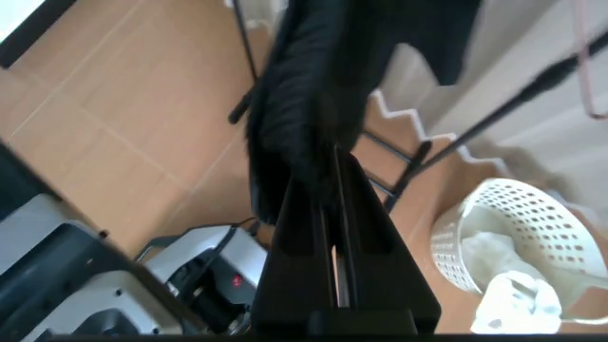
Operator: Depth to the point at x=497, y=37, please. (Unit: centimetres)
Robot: 78
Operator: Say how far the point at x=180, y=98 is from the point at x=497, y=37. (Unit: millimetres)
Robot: 1212
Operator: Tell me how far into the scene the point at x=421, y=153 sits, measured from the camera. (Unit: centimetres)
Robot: 129
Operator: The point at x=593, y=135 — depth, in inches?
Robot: 34
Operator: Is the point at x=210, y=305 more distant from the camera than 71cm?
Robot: Yes.
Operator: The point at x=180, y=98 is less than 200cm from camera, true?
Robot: Yes.
